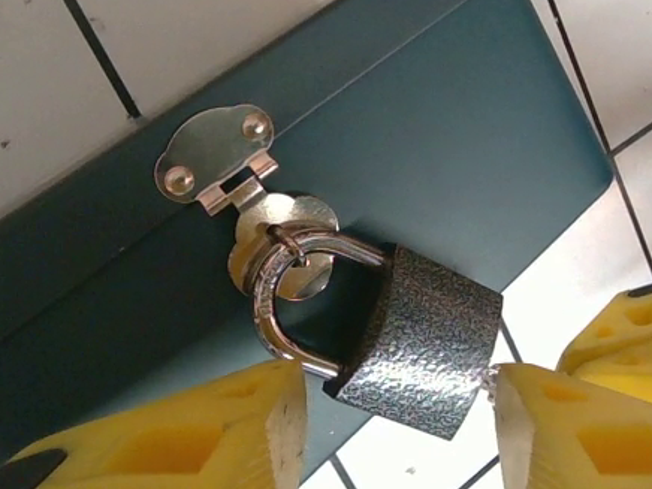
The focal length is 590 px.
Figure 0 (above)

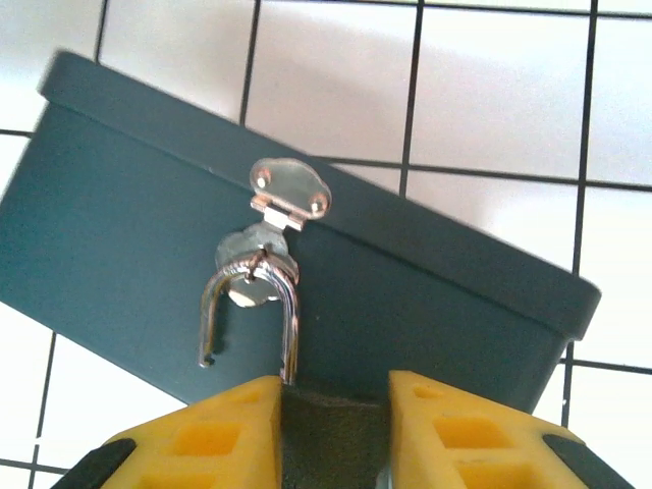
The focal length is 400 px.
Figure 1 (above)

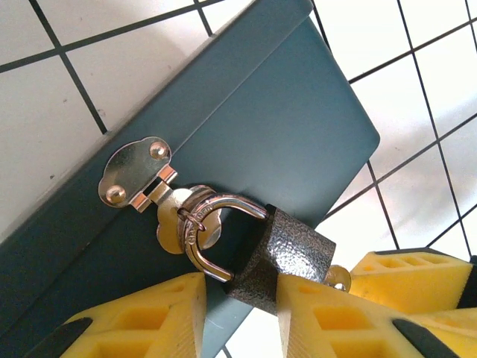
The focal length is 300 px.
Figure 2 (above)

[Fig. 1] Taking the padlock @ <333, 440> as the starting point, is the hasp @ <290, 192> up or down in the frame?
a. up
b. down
a. up
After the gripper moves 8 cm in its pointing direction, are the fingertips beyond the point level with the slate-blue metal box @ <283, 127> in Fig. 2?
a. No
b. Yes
b. Yes
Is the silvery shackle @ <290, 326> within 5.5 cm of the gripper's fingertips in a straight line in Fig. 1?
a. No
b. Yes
b. Yes
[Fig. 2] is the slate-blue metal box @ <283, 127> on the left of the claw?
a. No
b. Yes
a. No
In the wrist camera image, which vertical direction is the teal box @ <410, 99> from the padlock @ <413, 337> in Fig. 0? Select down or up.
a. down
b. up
b. up
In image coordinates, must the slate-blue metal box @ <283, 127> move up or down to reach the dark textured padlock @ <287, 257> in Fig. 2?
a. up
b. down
b. down
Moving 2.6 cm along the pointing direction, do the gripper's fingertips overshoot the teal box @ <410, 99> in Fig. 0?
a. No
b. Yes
a. No
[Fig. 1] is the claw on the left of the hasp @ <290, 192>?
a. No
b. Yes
a. No
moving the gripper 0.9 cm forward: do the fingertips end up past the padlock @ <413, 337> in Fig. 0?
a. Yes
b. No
b. No
